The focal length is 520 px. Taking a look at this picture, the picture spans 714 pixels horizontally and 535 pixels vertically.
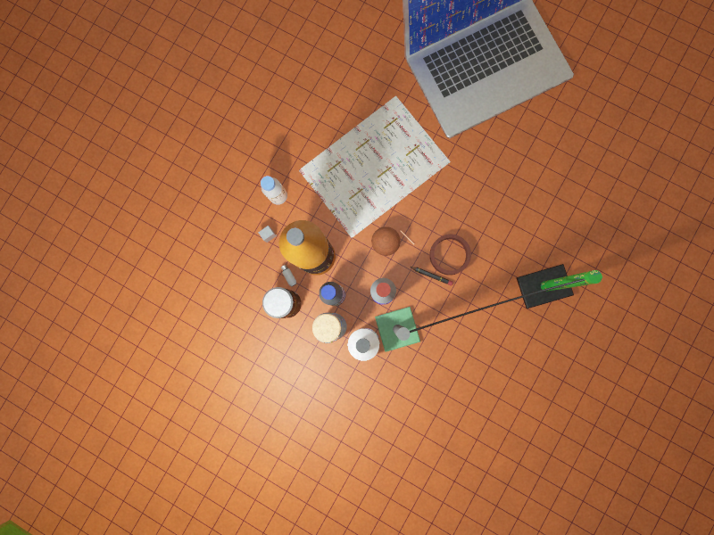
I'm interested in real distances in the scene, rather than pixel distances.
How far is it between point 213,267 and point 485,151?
70.2 cm

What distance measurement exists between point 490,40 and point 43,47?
111.7cm

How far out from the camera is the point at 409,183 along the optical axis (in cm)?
122.7

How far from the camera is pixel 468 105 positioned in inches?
48.27

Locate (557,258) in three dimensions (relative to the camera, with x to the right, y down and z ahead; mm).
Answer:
(463, -22, 1193)

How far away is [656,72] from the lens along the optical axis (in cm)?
122.3

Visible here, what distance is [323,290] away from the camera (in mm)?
1065

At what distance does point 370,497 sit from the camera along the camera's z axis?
1163 millimetres

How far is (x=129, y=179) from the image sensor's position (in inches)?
49.69

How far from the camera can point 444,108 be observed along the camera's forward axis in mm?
1228

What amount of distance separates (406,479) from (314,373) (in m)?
0.315

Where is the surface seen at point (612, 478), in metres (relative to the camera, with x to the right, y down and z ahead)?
(0.566, 0.467, 1.141)

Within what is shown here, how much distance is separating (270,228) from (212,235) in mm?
150

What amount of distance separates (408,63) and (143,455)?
1.118 metres

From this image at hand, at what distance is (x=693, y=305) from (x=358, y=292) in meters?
0.761

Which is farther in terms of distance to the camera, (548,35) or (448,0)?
(548,35)

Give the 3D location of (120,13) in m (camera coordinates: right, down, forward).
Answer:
(-0.597, -0.642, 1.305)

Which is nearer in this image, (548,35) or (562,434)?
(562,434)

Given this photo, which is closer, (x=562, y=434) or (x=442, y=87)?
(x=562, y=434)

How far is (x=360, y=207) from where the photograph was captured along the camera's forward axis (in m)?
1.227

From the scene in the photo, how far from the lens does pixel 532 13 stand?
1.240m
